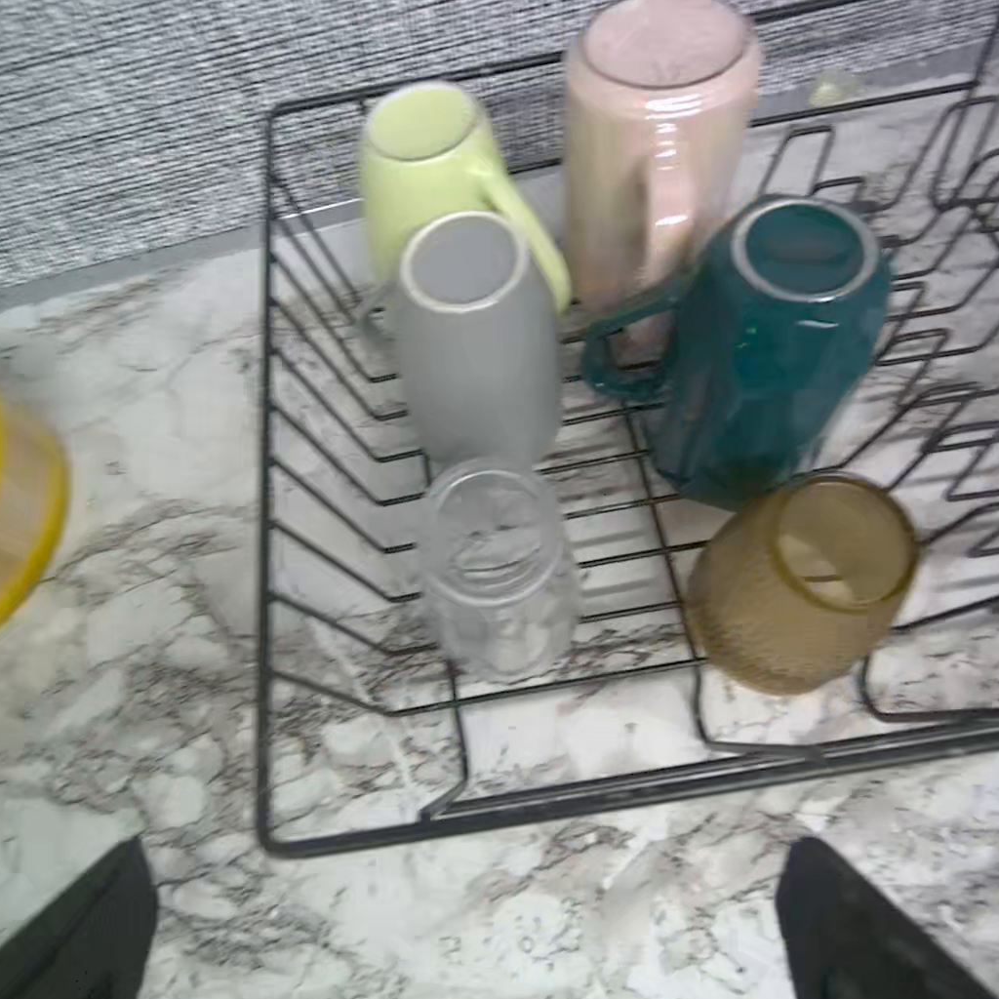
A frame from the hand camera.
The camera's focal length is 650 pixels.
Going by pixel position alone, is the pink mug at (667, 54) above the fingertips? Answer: yep
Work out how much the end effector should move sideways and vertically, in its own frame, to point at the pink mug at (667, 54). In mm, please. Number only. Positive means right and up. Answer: [90, 121]
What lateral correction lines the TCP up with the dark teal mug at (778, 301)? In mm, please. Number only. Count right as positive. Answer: 110
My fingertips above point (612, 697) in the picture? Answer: nope
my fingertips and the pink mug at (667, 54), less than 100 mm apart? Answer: nope
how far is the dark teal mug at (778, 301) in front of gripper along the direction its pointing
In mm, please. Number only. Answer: 163
